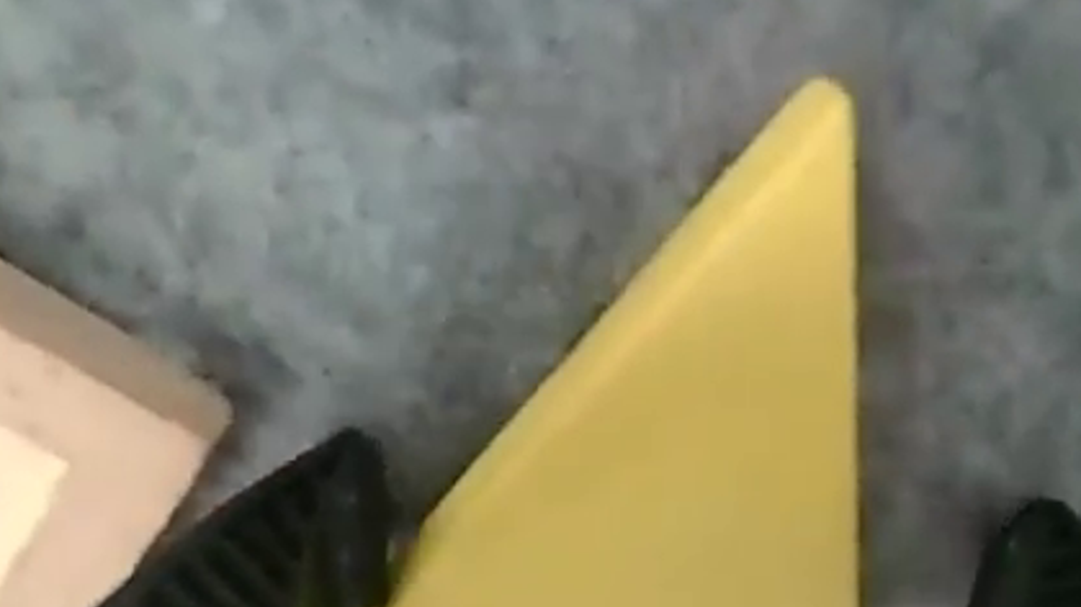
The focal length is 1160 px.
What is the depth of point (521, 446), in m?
0.106
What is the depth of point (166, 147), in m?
0.093
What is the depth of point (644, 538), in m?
0.109
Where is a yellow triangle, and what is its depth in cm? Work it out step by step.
Pixel: (624, 603)
Edge pixels: (444, 501), (856, 497)
Size in pixels = sqrt((856 - 444)^2 + (501 - 497)^2) = 412 px
Real size ≈ 3.8 cm
Distance = focal length * real size / size in pixels = 1160 * 3.8 / 412 = 10.7 cm
